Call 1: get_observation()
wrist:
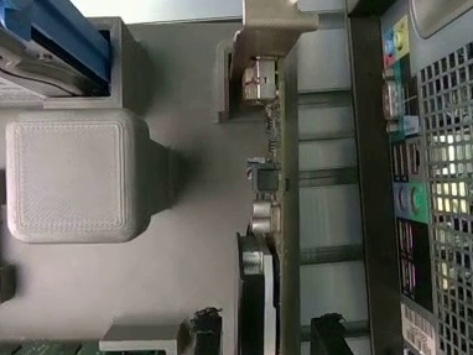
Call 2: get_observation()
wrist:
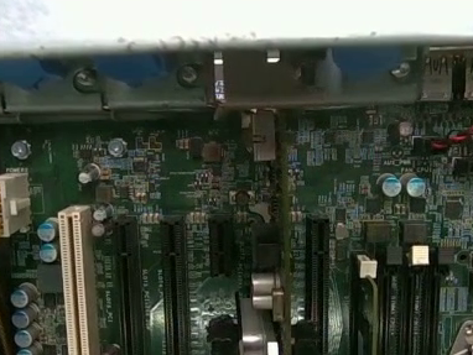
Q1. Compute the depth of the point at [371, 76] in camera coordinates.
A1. 9.3 cm

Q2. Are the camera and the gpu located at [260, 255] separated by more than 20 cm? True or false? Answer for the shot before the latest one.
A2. false

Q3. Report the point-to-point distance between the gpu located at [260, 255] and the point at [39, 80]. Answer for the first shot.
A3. 9.9 cm

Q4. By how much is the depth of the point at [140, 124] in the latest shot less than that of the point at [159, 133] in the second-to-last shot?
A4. 3.8 cm

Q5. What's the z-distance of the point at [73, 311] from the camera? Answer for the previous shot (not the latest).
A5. 24.3 cm

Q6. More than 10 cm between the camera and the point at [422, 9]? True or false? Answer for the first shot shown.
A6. true

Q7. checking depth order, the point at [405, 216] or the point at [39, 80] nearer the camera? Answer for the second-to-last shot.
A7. the point at [39, 80]

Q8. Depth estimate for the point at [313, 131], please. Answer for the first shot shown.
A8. 24.9 cm

